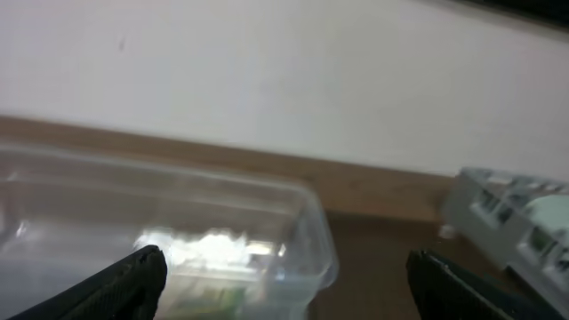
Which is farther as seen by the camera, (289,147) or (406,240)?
(289,147)

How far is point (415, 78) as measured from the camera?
0.601 metres

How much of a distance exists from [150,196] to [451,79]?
61.8cm

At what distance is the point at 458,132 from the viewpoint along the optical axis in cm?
67.5

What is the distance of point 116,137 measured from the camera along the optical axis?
50.8cm

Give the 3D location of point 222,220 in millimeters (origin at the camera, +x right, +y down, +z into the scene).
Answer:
(-80, 73, 352)

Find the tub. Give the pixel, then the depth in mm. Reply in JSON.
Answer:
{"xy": [178, 232], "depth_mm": 337}

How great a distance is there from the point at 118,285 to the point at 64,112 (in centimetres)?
63.1

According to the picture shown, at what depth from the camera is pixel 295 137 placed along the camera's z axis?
635 mm

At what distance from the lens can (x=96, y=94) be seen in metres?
0.548

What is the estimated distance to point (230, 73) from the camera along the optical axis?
564 mm

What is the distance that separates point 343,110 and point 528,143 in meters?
0.501

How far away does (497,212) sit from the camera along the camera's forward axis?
447 millimetres

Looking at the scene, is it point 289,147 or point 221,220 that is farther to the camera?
point 289,147

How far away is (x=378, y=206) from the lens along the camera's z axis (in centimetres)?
50.1

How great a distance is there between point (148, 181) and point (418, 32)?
550 mm

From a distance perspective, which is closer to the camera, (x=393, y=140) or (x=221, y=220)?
(x=221, y=220)

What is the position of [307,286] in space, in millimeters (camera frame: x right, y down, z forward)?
(16, 109, 247)
